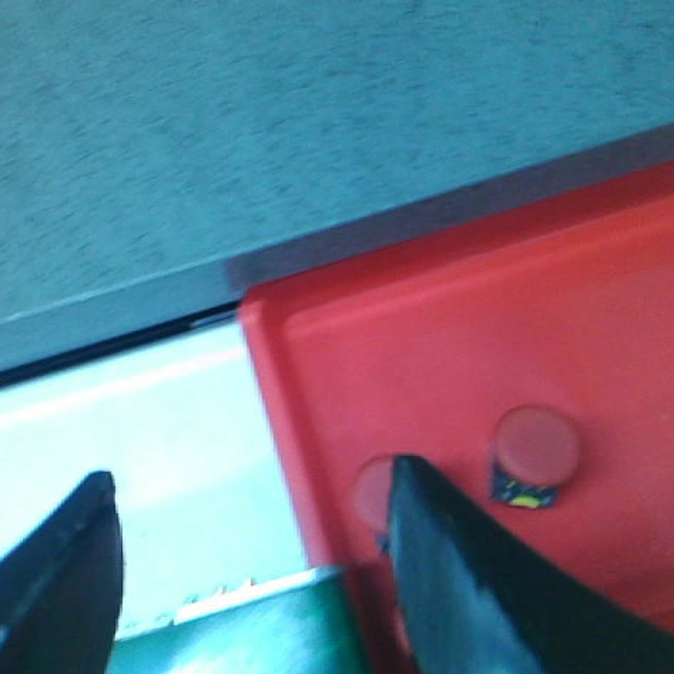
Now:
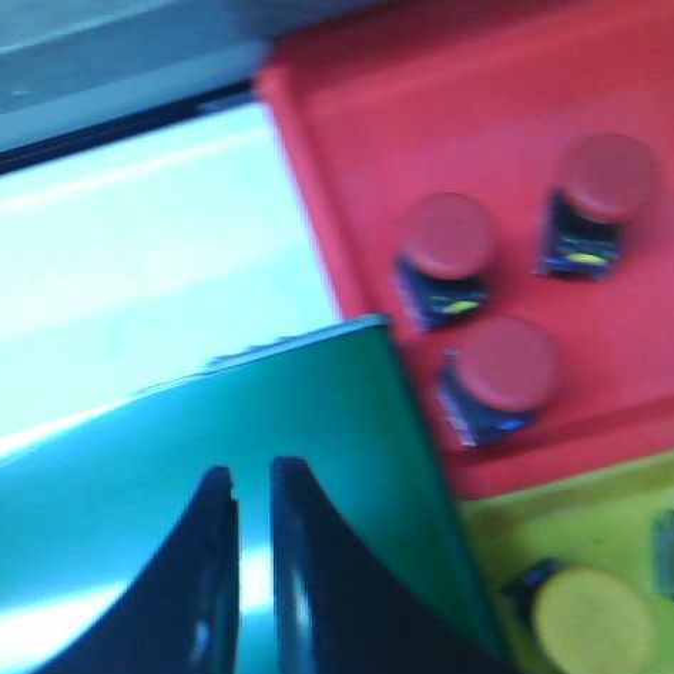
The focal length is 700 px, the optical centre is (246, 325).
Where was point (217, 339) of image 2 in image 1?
[199, 552]
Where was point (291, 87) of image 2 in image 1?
[264, 320]
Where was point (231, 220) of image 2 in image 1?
[214, 434]
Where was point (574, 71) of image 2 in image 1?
[519, 301]
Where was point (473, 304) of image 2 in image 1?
hidden
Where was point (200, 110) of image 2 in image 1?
[190, 327]
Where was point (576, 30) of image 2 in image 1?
[520, 262]
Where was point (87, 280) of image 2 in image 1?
hidden
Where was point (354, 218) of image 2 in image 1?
[323, 437]
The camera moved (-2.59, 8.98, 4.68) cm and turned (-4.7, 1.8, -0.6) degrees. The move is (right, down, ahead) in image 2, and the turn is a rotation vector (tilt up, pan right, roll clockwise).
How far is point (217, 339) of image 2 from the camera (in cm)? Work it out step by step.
In image 1: (199, 552)
Lens distortion: small
Without the rotation = (199, 552) rotated by (4.7, -1.8, 0.6) degrees = (176, 490)
Disparity in y = 490 − 339 = 151 px
Pixels from centre = 490 − 325 = 165 px
Depth = (focal length × move down − pixels from centre × move ahead) ÷ disparity = (700 × 8.98 − 165 × 4.68) ÷ 151 = (6286 − 772.2) ÷ 151 = 5513.8 ÷ 151 = 36.5 cm
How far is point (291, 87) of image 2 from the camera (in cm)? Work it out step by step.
In image 1: (264, 320)
Lens distortion: small
Without the rotation = (264, 320) rotated by (4.7, -1.8, 0.6) degrees = (242, 262)
Disparity in y = 262 − 87 = 175 px
Pixels from centre = 262 − 325 = -63 px
Depth = (focal length × move down − pixels from centre × move ahead) ÷ disparity = (700 × 8.98 − (-63) × 4.68) ÷ 175 = (6286 − (-294.84)) ÷ 175 = 6580.84 ÷ 175 = 37.6 cm
